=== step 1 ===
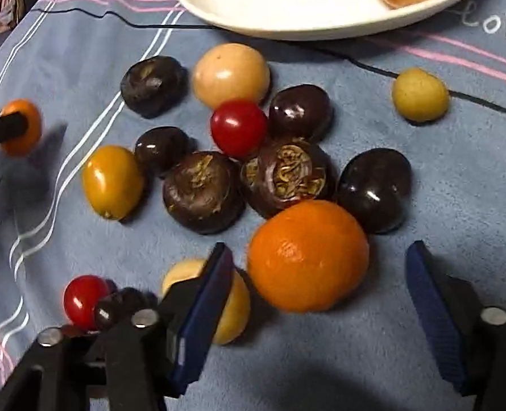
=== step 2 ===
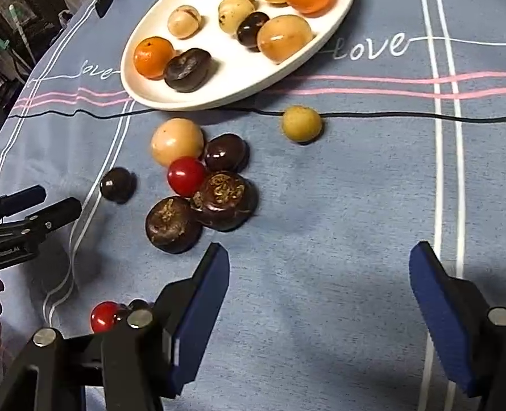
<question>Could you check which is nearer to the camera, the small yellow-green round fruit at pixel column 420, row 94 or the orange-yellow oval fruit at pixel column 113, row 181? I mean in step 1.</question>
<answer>The small yellow-green round fruit</answer>
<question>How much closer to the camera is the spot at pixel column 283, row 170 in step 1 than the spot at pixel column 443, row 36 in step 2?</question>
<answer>6.3 centimeters</answer>
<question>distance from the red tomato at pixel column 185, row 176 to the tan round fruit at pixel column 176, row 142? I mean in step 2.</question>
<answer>3.4 centimeters</answer>
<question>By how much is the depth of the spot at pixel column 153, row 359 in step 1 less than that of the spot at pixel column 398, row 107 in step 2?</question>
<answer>13.9 centimeters</answer>
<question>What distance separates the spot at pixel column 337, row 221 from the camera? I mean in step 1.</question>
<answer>11.9 centimeters</answer>
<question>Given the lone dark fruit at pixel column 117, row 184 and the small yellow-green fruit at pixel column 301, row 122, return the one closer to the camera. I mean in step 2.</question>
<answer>The small yellow-green fruit</answer>
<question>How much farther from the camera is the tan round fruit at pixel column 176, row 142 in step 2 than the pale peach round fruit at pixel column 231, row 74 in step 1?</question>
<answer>8.8 centimeters</answer>
